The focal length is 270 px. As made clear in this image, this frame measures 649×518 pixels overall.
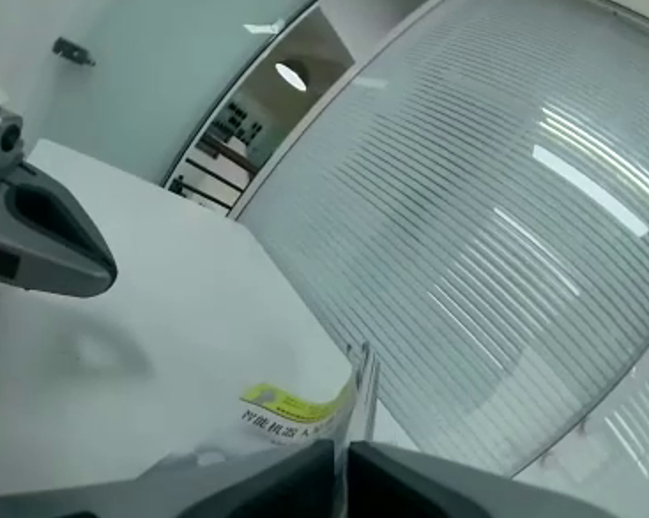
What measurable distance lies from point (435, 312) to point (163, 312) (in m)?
0.504

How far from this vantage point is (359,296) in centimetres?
64.3

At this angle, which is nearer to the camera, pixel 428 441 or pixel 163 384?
pixel 163 384

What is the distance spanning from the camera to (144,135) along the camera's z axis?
1359 millimetres

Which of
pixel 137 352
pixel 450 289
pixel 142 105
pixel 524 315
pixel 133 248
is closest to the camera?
pixel 137 352

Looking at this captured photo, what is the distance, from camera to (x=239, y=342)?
14.39 inches

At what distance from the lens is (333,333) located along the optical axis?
64.6 cm

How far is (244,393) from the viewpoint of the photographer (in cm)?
28.5

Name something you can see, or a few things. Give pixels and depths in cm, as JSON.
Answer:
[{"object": "yellow cover strip", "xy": [283, 407], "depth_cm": 30.1}]

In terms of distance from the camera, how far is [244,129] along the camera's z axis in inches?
140.57

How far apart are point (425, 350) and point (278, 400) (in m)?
0.350

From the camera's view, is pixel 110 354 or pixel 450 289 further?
pixel 450 289

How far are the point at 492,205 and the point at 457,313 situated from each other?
0.846ft

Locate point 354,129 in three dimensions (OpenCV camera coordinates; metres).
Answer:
(0.090, -0.409, 0.824)

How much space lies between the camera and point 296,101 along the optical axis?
336.7 centimetres

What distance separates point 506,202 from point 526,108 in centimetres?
29.2

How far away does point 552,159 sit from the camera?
49.5 centimetres

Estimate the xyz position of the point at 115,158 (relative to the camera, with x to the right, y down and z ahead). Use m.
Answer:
(-1.180, -0.620, 1.319)
